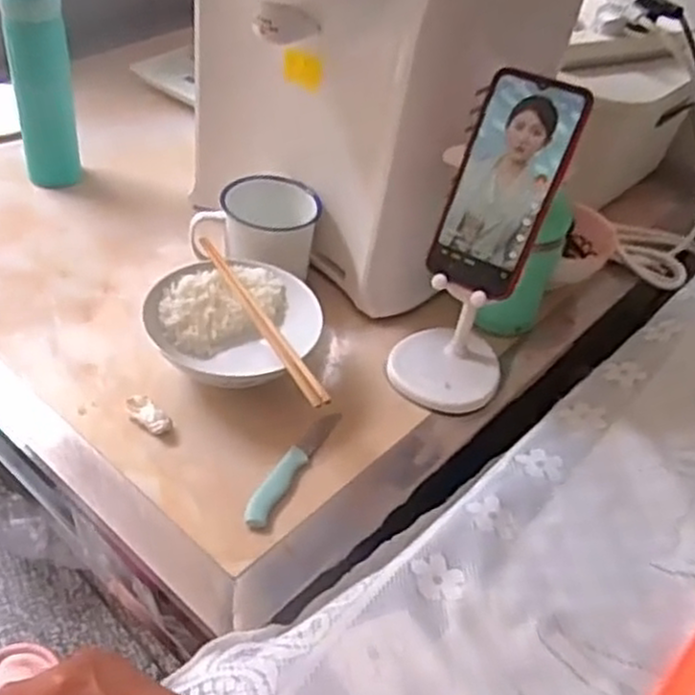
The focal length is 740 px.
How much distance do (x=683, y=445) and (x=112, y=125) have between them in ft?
2.471

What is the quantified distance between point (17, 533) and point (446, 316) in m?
0.670

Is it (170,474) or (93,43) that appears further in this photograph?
(93,43)

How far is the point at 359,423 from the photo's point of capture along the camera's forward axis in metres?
0.651

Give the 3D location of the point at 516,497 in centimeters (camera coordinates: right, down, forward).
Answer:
(13.3, 12.0, 60.6)

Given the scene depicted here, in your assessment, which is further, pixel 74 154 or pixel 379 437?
pixel 74 154

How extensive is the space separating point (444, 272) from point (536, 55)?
24.8cm

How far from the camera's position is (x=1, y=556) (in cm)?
105.6

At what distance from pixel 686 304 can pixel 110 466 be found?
1.958 ft

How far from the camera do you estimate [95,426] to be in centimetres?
60.5

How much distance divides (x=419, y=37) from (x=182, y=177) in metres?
0.389

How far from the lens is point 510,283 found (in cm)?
61.6

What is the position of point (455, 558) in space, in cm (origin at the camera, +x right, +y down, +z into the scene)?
(7.7, 15.2, 53.7)

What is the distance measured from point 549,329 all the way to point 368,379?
0.776ft

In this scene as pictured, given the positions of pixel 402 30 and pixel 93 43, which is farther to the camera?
pixel 93 43

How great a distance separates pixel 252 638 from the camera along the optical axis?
1.603 ft

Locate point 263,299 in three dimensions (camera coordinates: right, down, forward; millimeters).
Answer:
(-79, -43, 690)

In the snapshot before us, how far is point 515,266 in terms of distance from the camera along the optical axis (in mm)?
611

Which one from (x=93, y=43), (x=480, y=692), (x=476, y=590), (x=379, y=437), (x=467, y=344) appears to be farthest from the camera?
(x=93, y=43)

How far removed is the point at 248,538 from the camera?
54.7cm

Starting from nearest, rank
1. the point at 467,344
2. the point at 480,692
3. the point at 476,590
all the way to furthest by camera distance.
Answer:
the point at 480,692 < the point at 476,590 < the point at 467,344

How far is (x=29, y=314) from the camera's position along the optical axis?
68.7cm

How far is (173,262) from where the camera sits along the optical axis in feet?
2.581
